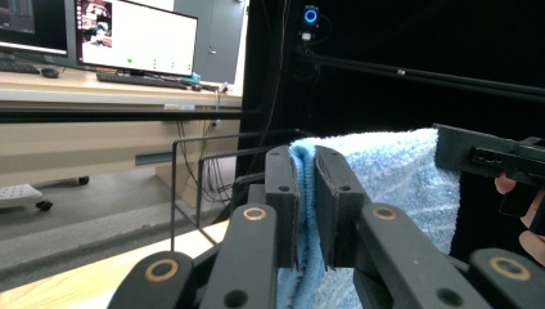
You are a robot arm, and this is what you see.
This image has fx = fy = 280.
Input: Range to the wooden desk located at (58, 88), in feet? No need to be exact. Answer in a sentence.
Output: I'd say 4 feet.
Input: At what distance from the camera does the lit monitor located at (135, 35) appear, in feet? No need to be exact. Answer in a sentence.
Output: I'd say 5 feet.
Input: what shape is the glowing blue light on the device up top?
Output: It's a ring.
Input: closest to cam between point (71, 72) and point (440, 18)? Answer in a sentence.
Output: The closer one is point (440, 18).
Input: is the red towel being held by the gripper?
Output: The towel in the gripper is light blue, not red.
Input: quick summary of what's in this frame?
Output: A black gripper is pinching a light blue towel in front of a wire rack, with monitors on a desk in the background and a second black tool holding the cloth at the right.
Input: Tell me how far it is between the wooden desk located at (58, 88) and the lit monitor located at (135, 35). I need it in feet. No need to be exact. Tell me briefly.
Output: Around 2 feet.
